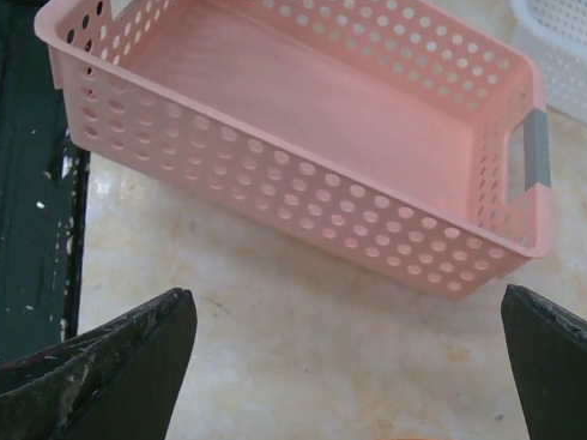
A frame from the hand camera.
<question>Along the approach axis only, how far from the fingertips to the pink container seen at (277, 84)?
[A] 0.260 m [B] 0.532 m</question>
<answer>[A]</answer>
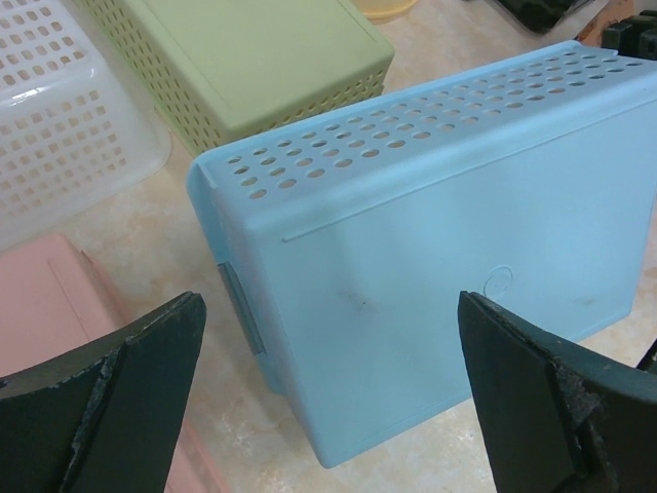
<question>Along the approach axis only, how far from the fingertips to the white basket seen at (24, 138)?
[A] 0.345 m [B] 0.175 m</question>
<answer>[B]</answer>
